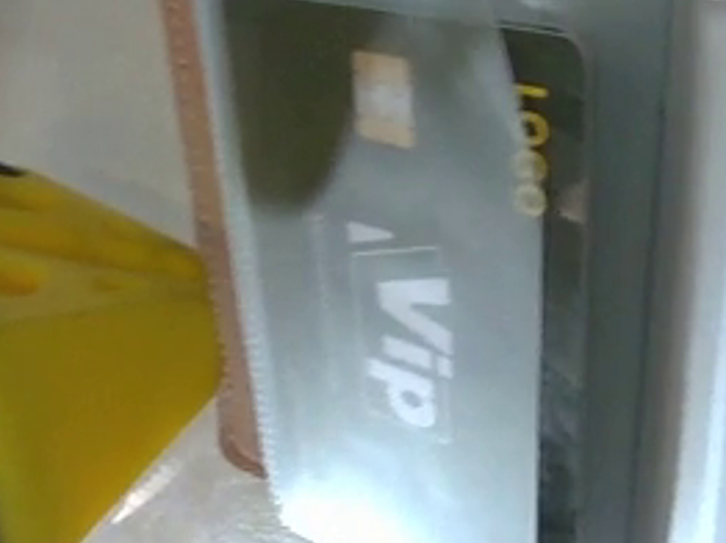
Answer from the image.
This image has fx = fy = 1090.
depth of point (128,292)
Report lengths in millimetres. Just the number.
134
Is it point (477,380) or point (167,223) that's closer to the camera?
point (477,380)
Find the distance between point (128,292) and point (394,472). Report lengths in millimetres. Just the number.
48
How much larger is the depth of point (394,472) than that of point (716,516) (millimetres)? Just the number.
32
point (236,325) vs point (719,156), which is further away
point (236,325)
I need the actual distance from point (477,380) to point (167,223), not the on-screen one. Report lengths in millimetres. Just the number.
83
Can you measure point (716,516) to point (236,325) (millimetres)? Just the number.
95
